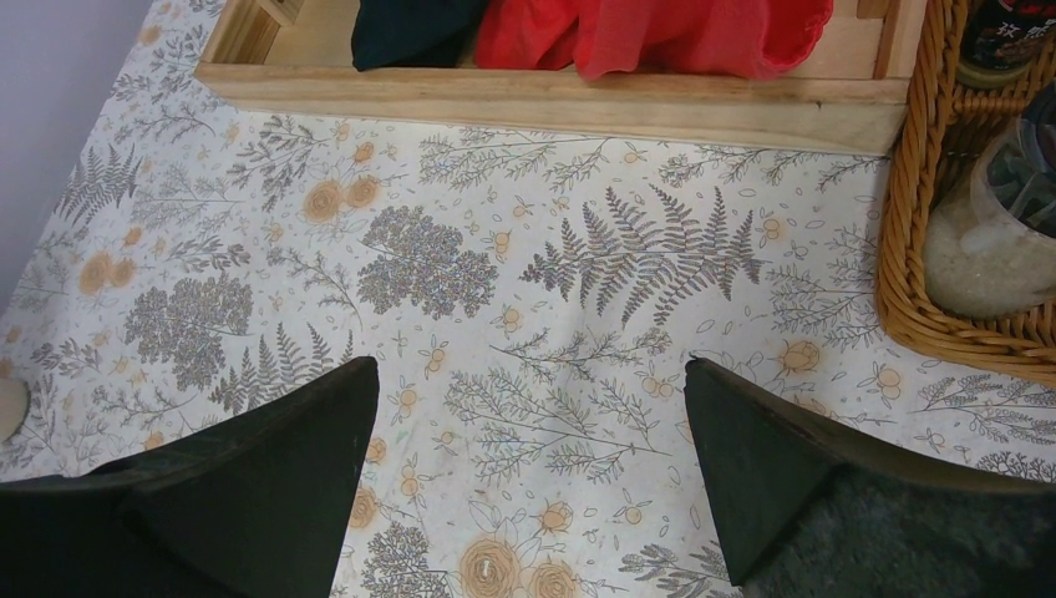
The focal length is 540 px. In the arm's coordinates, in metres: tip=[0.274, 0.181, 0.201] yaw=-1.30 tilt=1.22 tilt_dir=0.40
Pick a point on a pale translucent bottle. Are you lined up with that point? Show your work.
Pale translucent bottle: at (989, 243)
Going straight down, the gripper lands at: (642, 430)
Error right in the image ≈ 0.160 m
Error up in the image ≈ 0.065 m
Image right, in the arm's axes = (cos(yaw), sin(yaw)) = (cos(-1.30), sin(-1.30)) = (0.267, -0.964)
Image up, in the arm's axes = (-sin(yaw), cos(yaw)) = (0.964, 0.267)
Move = error right × image right + error up × image up = 0.160 × (0.267, -0.964) + 0.065 × (0.964, 0.267) = (0.105, -0.137) m
Target = tip + move = (0.274, 0.181) + (0.105, -0.137) = (0.379, 0.044) m
Length of the move = √(0.105² + (-0.137)²) = 0.173 m
Lined up (within 0.02 m)? 0.173 ≥ 0.02, so no
